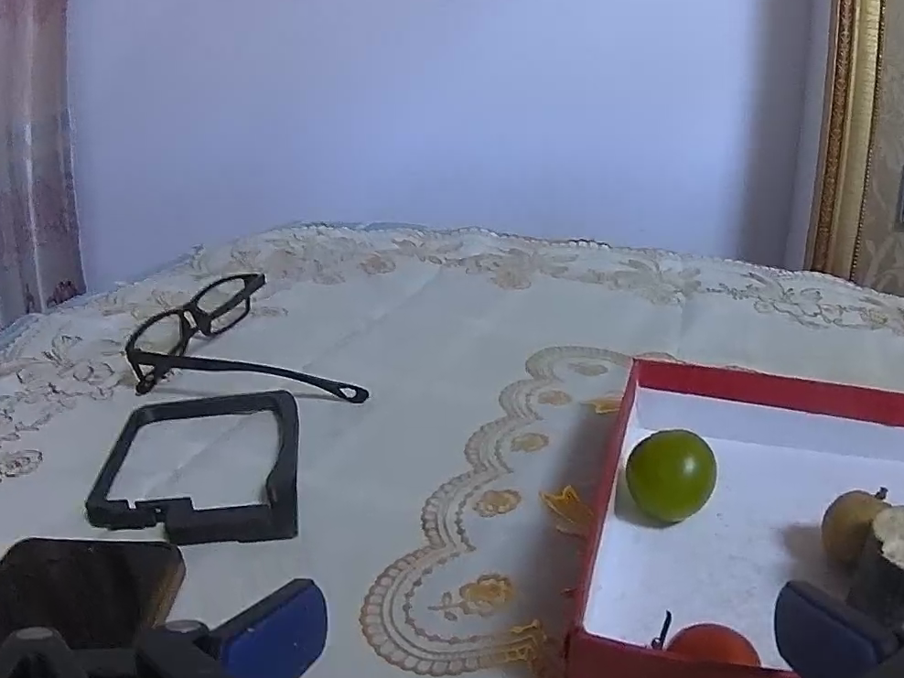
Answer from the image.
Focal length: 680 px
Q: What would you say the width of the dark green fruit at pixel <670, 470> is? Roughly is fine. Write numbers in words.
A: Three centimetres.
